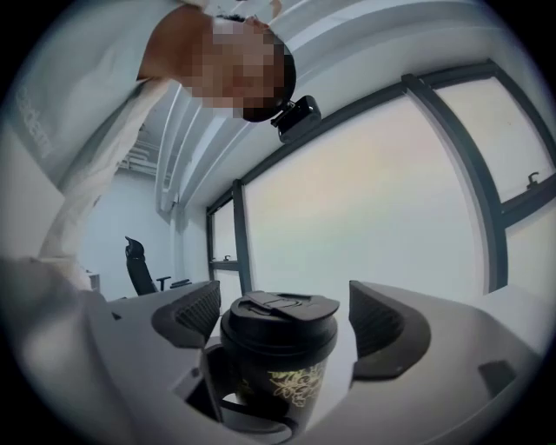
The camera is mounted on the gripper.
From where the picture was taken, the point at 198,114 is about 772 mm away.
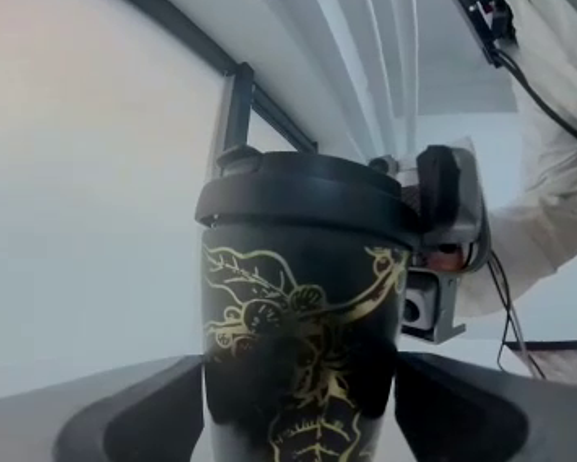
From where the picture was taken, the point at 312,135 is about 1885 mm away.
